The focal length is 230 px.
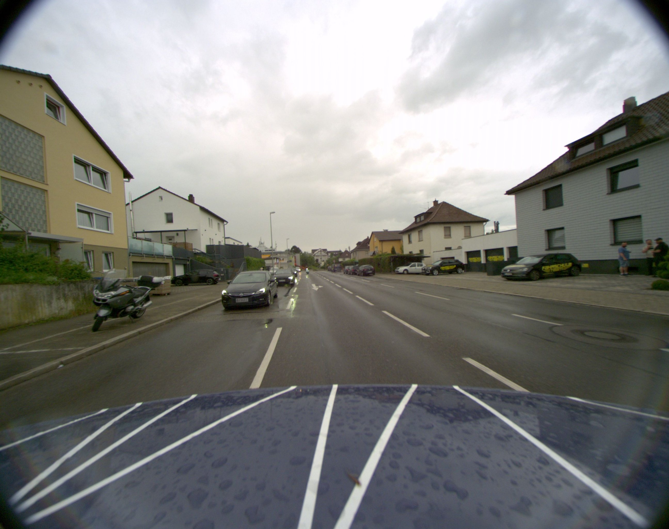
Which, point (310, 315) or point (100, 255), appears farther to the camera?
point (100, 255)

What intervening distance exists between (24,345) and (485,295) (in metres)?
15.4

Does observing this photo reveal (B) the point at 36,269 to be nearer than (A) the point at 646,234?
Yes

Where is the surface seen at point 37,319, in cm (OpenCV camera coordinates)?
(-894, 156, 704)

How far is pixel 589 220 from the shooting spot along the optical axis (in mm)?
13940

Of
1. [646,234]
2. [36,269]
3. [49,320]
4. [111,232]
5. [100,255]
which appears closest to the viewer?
[49,320]

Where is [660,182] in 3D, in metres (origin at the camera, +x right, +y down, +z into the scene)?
(15.34, -4.00, 11.11)

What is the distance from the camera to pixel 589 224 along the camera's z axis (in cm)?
1398

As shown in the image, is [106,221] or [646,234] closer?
[646,234]

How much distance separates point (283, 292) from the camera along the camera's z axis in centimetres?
1551

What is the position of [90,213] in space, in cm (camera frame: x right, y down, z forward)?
(-1515, -332, 1449)

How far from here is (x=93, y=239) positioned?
14531 millimetres

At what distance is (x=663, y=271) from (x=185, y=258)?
1322 inches

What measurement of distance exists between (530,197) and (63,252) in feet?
97.6

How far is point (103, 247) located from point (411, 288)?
20.1 m

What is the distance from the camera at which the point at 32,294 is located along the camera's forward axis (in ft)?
22.9

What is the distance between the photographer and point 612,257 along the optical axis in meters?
13.0

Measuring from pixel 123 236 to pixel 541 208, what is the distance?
30033 millimetres

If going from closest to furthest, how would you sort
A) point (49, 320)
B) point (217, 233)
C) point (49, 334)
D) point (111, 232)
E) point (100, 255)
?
point (49, 334) → point (49, 320) → point (100, 255) → point (111, 232) → point (217, 233)

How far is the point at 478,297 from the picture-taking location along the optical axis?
10.4 metres

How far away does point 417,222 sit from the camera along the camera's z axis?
3713 centimetres

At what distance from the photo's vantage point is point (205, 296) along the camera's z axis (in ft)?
45.4

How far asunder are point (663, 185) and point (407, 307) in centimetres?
1388
